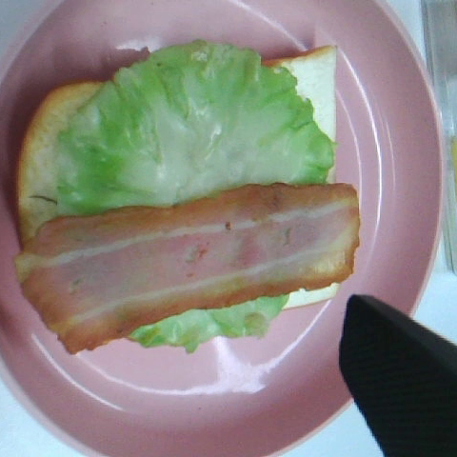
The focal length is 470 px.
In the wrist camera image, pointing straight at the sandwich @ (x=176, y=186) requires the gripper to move up.
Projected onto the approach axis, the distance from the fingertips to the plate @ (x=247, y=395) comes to 0.073 m.
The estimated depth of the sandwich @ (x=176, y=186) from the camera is 0.167 m.
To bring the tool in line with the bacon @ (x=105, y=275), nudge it left.
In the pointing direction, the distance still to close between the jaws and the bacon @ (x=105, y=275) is 0.041 m.
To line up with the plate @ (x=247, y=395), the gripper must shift right.
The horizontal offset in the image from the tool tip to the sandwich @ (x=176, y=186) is 0.007 m right.
